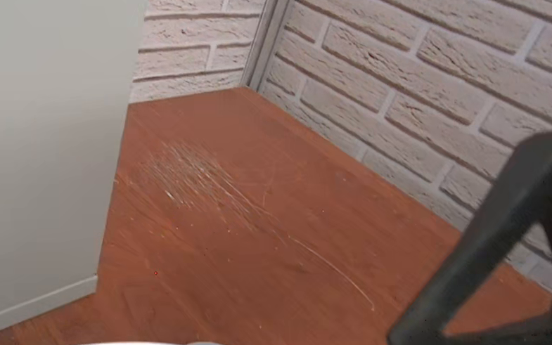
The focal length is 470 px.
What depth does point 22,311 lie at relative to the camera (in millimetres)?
333

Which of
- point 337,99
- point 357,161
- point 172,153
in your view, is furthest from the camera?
point 337,99

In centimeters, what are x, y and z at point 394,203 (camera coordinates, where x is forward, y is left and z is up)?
(73.4, -15.1, -4.4)

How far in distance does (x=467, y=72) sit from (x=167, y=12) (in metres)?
0.42

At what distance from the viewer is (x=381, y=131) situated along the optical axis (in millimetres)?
834

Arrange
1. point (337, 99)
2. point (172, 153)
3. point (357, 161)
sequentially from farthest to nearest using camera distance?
point (337, 99) → point (357, 161) → point (172, 153)

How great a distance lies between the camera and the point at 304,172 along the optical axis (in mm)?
717

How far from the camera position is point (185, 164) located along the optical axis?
0.62 metres

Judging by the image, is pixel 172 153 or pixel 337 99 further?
pixel 337 99

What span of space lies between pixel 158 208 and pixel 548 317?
0.41m

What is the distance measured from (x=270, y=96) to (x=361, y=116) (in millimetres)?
184

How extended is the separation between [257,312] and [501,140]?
441 mm

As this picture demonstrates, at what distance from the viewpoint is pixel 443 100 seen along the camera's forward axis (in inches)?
30.54

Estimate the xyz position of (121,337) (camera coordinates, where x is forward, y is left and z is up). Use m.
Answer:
(0.370, 0.127, -0.129)

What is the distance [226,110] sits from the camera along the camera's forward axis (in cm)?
79.3

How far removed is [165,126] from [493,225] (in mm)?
575

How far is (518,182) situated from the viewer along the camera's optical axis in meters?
0.17

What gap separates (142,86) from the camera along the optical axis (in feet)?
2.48

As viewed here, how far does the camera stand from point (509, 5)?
712 millimetres

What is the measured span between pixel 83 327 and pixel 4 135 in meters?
0.18

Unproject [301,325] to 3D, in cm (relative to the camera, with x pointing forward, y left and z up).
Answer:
(46.8, -2.0, -13.8)
